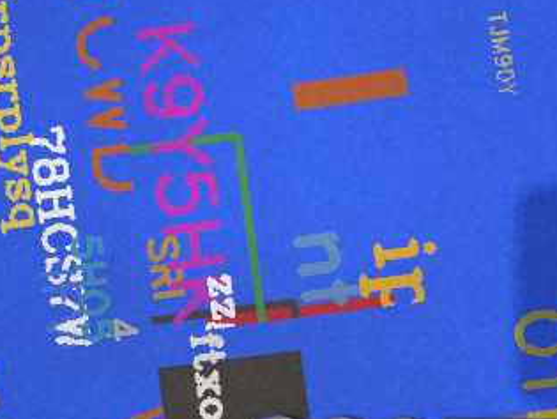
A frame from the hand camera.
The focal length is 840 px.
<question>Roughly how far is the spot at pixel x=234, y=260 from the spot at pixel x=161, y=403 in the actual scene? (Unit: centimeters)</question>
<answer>3.3 centimeters</answer>
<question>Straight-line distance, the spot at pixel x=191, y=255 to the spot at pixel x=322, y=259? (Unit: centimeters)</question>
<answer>Looks like 2.7 centimeters.</answer>
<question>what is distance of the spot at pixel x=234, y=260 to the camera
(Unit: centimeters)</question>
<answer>Roughly 17.5 centimeters from the viewpoint.</answer>
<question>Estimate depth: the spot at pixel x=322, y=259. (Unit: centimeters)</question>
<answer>17.2 centimeters, roughly.</answer>
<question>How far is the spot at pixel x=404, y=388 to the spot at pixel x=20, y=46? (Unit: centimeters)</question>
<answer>Close to 10.6 centimeters.</answer>
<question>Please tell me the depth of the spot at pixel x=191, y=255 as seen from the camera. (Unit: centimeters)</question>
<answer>Looks like 17.6 centimeters.</answer>
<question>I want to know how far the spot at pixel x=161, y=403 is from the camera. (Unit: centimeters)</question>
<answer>Estimated at 17.6 centimeters.</answer>
